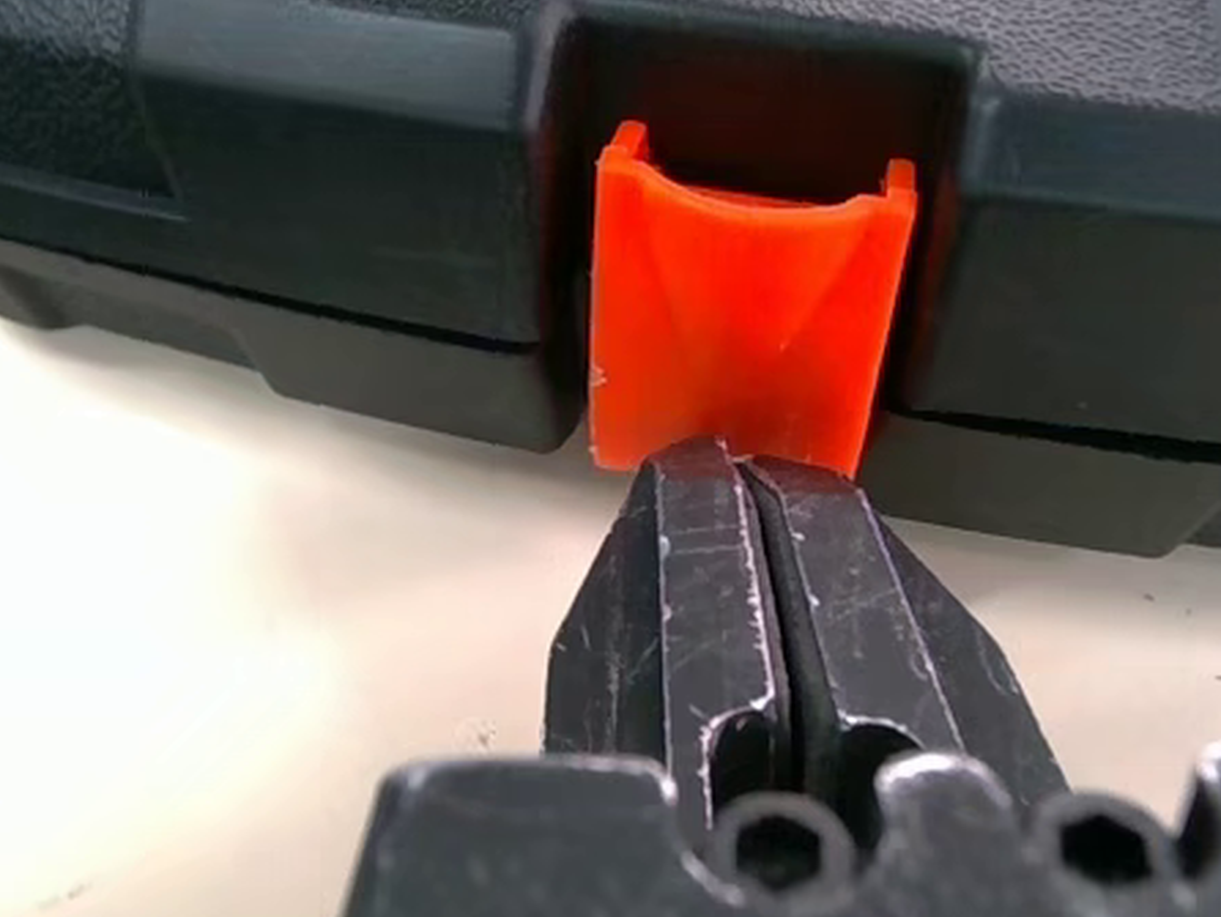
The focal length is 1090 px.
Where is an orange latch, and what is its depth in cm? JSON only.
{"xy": [740, 305], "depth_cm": 8.8}
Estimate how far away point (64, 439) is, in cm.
14.1
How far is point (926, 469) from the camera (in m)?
0.116
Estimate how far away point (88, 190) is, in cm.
11.0
